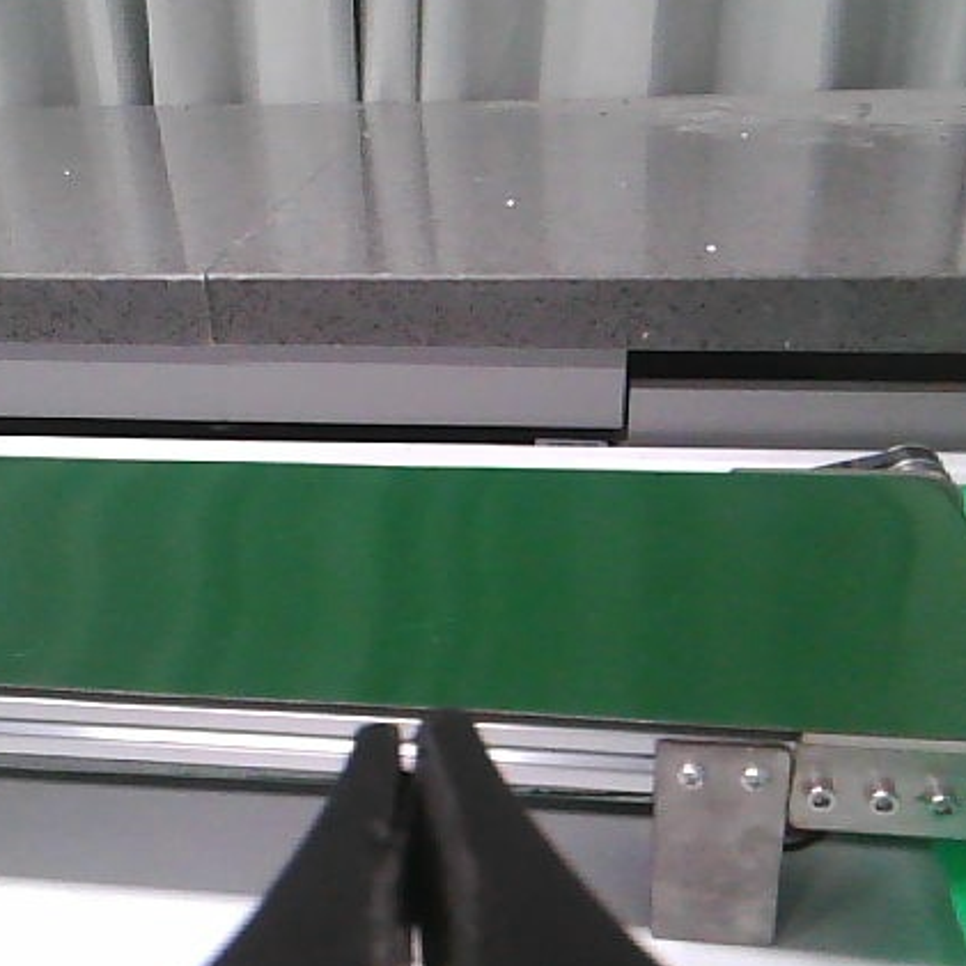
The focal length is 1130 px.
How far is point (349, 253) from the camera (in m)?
0.622
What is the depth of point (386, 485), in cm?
42.3
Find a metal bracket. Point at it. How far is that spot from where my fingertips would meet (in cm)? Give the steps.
Where the fingertips would meet: pixel (432, 804), depth ≈ 11.7 cm
Metal bracket: pixel (719, 790), depth ≈ 29.4 cm
Ahead = object depth − fingertip depth = 29.4 − 11.7 = 17.7 cm
Right of the fingertips ≈ 7.9 cm
Down from the fingertips ≈ 4.5 cm
Total distance = √(ahead² + right² + down²) = √(17.7² + 7.9² + 4.5²) = 19.9 cm
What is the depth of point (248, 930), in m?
0.077
